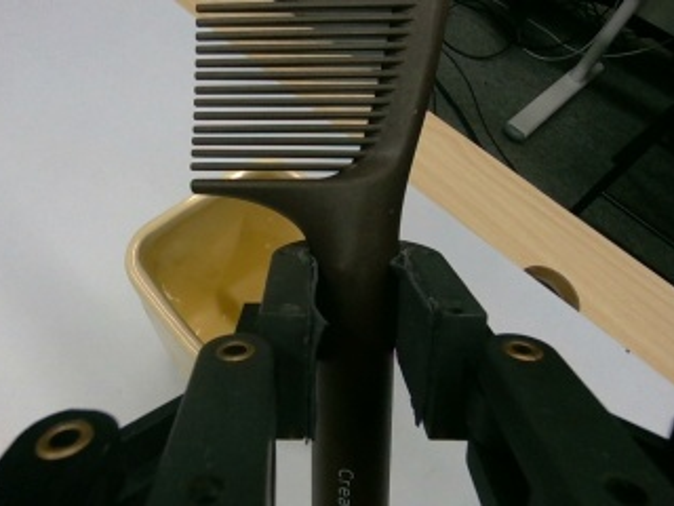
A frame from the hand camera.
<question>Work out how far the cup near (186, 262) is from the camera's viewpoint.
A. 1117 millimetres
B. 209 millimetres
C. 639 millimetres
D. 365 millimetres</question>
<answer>B</answer>
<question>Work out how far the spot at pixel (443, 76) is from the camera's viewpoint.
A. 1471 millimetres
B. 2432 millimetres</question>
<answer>A</answer>
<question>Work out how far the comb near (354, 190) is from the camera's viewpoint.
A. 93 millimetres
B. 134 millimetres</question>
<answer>A</answer>
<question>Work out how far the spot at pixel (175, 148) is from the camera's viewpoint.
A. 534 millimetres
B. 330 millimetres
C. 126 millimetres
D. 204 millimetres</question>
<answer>B</answer>
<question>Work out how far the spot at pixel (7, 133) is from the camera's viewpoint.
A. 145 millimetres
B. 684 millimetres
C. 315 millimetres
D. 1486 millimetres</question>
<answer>C</answer>
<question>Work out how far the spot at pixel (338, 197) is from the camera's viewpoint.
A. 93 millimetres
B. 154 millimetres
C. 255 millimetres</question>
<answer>A</answer>
